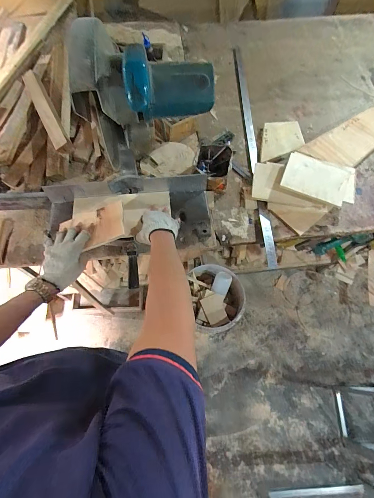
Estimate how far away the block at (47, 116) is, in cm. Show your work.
Edge pixels: (27, 71), (65, 152)
Actual size ≈ 30.4 cm
Size in pixels = √((65 − 27)² + (152 − 71)²) = 89 px
Focal length ≈ 270 px
Distance from the camera = focal length × actual size ÷ size in pixels = 270 × 30.4 ÷ 89 = 92.2 cm
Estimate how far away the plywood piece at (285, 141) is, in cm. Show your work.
Edge pixels: (261, 142), (304, 142)
Actual size ≈ 15.1 cm
Size in pixels = 304 − 261 = 43 px
Distance from the camera = focal length × actual size ÷ size in pixels = 270 × 15.1 ÷ 43 = 94.8 cm
